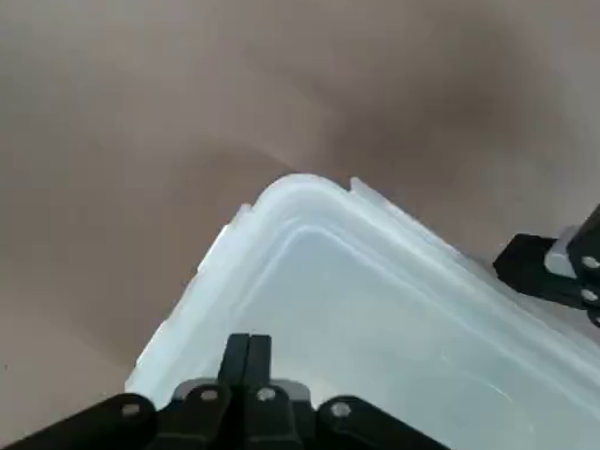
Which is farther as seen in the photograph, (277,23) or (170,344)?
(277,23)

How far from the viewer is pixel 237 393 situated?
12.0cm

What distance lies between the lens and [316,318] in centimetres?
28.6

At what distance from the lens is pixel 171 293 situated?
0.971 feet

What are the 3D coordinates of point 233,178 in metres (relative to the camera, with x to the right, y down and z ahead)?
(-0.042, -0.029, 0.283)

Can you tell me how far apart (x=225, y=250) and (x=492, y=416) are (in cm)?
22.6

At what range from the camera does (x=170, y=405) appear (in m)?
0.106

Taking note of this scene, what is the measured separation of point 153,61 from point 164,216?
0.314 feet

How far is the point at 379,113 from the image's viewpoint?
0.279 metres

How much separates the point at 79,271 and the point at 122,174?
0.072 metres

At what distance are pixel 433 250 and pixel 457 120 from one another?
0.135m

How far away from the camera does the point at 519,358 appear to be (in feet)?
0.951

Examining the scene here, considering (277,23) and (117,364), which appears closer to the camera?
(277,23)

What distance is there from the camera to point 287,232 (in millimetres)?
255

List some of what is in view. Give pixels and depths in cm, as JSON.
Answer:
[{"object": "lid", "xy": [403, 336], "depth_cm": 29.0}]

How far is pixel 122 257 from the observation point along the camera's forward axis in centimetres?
29.0

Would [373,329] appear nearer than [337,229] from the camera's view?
No

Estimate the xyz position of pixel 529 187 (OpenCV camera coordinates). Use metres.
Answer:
(0.145, -0.024, 0.291)
